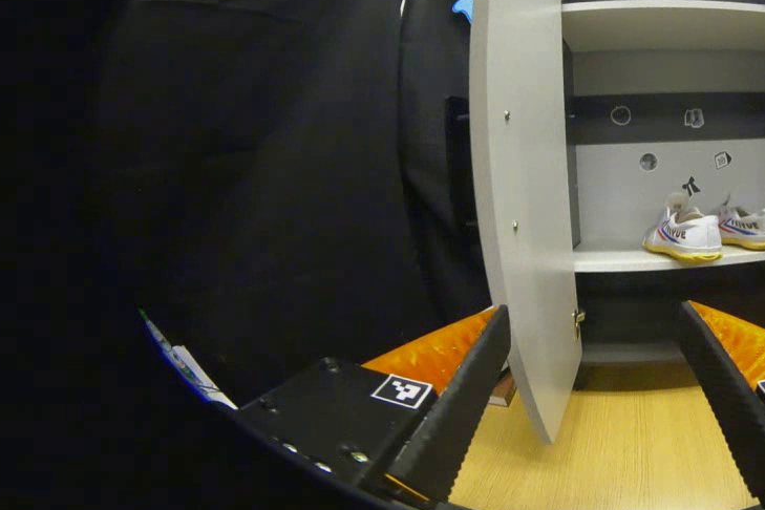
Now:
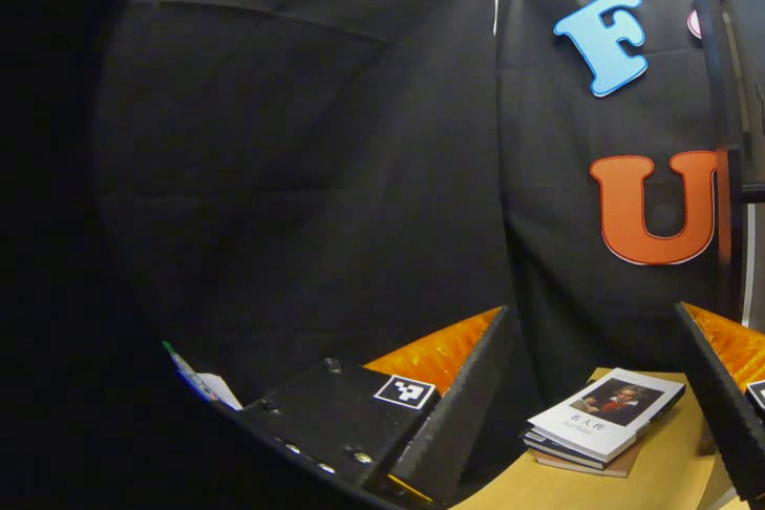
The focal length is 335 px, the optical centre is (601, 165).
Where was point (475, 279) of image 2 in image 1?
[379, 227]
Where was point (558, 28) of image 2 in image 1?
[456, 7]
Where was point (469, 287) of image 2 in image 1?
[374, 233]
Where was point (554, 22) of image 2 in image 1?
[454, 1]
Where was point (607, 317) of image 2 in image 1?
hidden
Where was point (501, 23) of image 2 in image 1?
[408, 2]
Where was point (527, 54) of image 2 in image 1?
[428, 28]
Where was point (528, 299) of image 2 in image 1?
[426, 244]
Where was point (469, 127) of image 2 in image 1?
[373, 94]
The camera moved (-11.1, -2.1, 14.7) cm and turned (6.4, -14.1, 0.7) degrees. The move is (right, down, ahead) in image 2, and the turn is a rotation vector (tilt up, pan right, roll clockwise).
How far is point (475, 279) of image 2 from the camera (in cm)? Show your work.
Same point in image 1: (379, 227)
Lens distortion: too large to triangulate
Depth by eye ≈ 74.4 cm
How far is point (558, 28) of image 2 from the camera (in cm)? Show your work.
Same point in image 1: (456, 7)
Lens distortion: too large to triangulate
Depth by eye ≈ 88.5 cm
